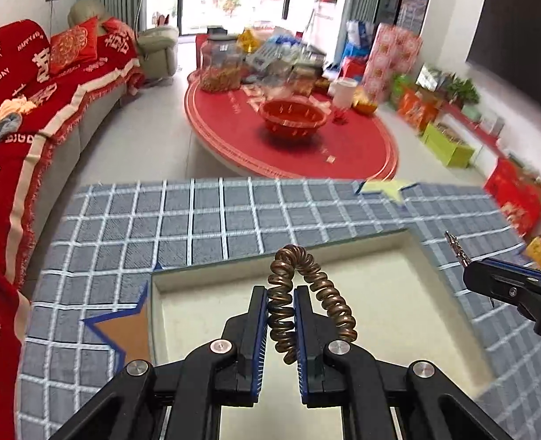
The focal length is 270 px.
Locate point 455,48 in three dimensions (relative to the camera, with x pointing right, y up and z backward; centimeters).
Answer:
(165.6, 157.7, -168.2)

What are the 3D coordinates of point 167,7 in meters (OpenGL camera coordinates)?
(-1.621, 3.263, -3.028)

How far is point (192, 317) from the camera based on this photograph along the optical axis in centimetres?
23.3

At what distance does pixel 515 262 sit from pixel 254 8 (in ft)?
15.28

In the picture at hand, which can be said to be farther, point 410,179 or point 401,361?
point 410,179

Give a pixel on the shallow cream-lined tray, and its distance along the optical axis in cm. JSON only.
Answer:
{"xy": [389, 311], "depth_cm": 25.2}

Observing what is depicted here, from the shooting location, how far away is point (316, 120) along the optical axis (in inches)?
27.98

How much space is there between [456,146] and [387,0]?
6.745ft

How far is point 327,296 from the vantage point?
12.4 centimetres

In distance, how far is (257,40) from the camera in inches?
45.36

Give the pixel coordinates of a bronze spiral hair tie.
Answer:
(314, 280)

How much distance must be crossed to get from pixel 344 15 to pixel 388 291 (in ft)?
10.92

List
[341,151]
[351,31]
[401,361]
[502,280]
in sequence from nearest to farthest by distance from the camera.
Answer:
[502,280] → [401,361] → [341,151] → [351,31]

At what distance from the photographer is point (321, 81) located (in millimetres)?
1021

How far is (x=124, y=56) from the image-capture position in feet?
4.62

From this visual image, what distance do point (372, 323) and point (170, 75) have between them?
2433 mm

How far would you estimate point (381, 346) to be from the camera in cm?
22.4

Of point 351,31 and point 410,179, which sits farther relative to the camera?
point 351,31

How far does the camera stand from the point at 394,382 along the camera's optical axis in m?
0.06
